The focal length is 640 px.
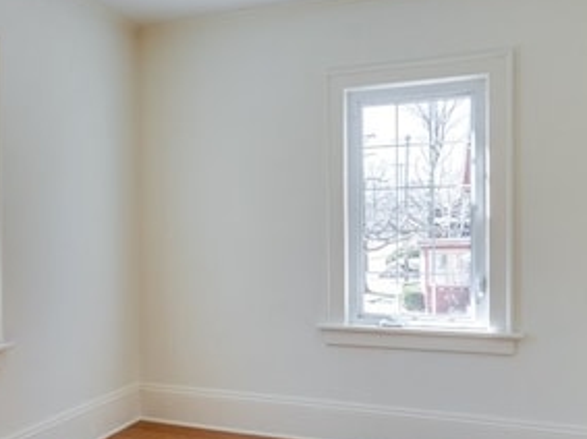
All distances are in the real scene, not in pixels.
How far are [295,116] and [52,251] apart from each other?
1.66 metres

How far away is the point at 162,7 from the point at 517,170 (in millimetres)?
2237

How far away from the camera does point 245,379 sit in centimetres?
401

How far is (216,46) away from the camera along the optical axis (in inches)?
162

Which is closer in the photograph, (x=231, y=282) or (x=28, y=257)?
(x=28, y=257)

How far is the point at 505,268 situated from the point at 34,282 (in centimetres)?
247

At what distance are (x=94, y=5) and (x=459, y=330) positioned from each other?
2.79 metres

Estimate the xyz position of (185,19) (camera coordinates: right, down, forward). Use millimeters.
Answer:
(-718, -1295, 4173)

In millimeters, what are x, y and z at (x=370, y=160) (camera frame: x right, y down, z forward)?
(416, -339, 3932)

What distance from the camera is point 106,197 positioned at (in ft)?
12.6

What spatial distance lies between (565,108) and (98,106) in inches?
99.4

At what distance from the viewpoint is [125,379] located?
4.03 meters

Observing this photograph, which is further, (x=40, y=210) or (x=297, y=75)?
(x=297, y=75)

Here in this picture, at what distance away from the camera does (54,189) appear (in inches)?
131

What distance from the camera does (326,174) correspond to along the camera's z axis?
3918mm

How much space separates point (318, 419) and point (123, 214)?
1.76 metres

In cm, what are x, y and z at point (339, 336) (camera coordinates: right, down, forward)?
(24, 69, 387)

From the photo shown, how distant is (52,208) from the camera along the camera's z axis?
3312 mm

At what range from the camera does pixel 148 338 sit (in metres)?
4.20

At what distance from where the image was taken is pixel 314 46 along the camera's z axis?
396 centimetres

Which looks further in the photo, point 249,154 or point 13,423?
point 249,154
